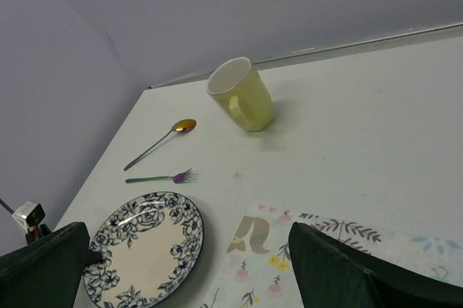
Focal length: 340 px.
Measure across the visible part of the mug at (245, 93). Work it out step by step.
Real size ≈ 12.4 cm
Endpoints: (220, 67), (270, 120)
Size in pixels = √((270 − 220)² + (120 − 67)²) = 73 px
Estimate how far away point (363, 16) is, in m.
0.545
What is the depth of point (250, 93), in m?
0.525
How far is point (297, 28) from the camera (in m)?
0.627
